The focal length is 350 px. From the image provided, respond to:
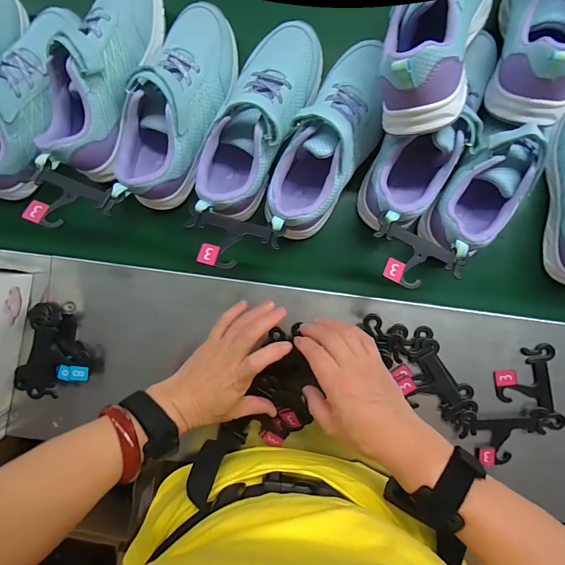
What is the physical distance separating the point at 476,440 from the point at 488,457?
0.069 ft

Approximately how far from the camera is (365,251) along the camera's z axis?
0.451 m

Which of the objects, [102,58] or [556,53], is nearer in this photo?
[556,53]

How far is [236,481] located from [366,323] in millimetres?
212

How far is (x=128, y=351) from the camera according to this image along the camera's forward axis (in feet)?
1.506

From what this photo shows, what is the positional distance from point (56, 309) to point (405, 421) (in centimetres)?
42.8

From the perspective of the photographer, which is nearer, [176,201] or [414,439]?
[414,439]

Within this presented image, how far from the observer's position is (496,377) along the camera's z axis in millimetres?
418

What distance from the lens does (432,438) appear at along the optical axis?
0.967 feet

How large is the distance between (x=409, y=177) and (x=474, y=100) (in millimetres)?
100

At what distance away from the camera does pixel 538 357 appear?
41.4cm

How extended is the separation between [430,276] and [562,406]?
0.213 meters

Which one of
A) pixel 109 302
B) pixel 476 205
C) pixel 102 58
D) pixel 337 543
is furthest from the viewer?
pixel 109 302

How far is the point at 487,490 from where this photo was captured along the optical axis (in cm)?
25.6

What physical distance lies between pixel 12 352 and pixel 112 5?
42.3 cm

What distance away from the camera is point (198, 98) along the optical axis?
15.77 inches

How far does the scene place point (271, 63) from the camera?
39.1cm

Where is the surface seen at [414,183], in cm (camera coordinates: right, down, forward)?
(15.9, -11.9, 41.9)

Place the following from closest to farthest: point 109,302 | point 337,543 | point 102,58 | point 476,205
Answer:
point 337,543 → point 102,58 → point 476,205 → point 109,302

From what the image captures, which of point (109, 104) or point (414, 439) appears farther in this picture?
point (109, 104)

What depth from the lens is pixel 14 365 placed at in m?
0.444

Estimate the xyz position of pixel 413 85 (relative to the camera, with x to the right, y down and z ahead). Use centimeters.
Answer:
(11.5, -17.2, 30.4)

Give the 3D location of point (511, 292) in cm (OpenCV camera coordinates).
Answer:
(30.0, 1.3, 45.7)
